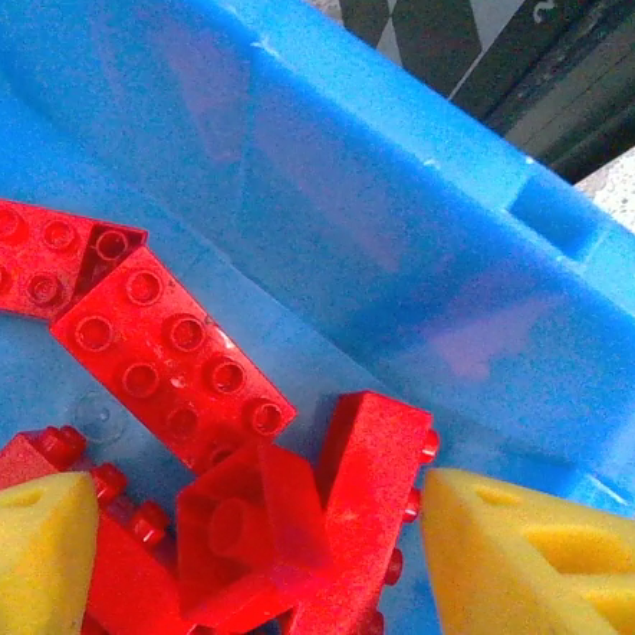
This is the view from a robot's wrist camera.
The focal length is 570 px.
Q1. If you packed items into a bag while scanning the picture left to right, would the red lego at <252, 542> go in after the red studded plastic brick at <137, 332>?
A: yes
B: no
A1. A

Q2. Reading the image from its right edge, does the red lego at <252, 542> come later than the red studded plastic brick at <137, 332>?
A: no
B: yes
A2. A

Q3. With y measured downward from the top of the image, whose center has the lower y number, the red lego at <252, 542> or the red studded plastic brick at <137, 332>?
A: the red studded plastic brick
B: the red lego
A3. A

